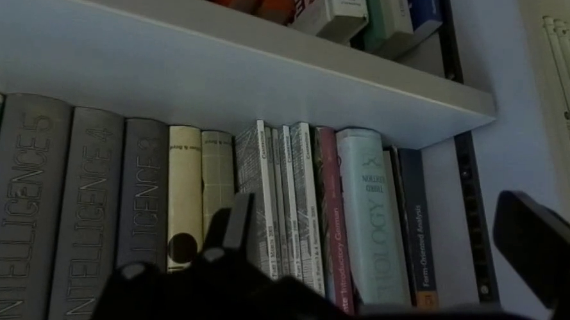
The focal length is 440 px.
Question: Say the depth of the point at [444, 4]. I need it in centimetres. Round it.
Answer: 44 cm

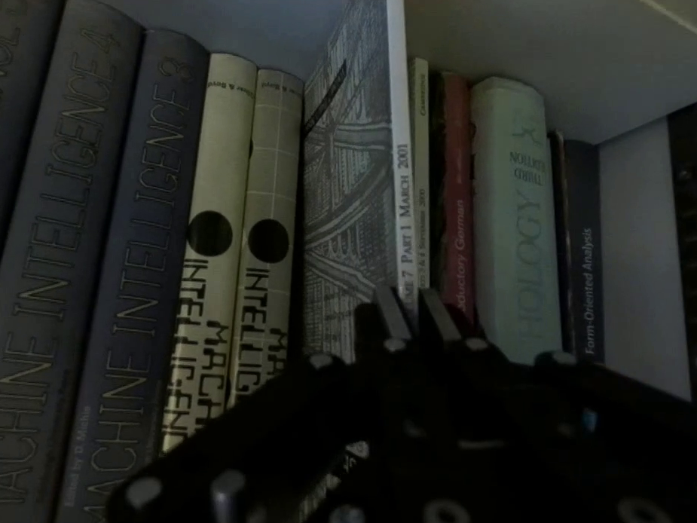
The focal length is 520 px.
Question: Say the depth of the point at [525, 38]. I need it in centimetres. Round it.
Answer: 25 cm

